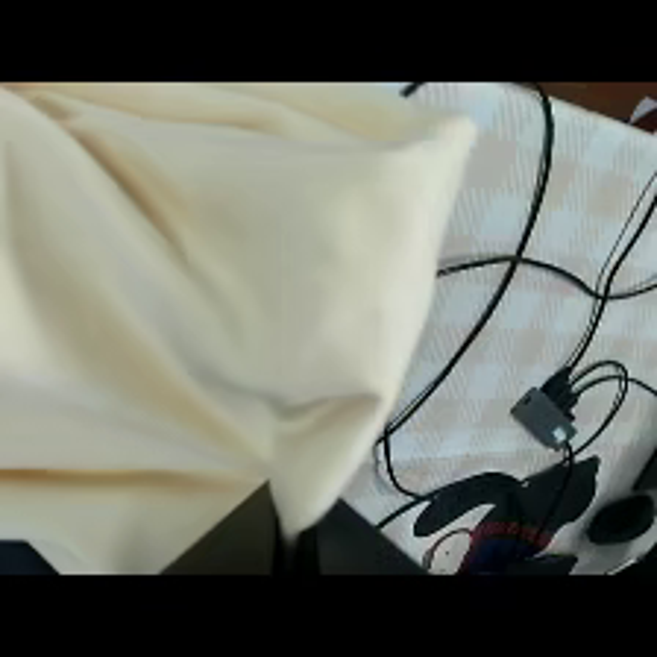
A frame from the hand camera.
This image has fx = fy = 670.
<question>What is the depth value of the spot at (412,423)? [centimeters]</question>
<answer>59.2 cm</answer>
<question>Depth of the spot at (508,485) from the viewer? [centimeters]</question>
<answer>73.5 cm</answer>
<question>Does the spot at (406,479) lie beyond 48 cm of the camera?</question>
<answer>Yes</answer>
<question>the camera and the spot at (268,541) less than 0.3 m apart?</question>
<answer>Yes</answer>
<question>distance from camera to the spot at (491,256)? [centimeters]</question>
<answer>54.3 cm</answer>
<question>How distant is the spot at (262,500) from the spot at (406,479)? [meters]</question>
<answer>0.467 m</answer>
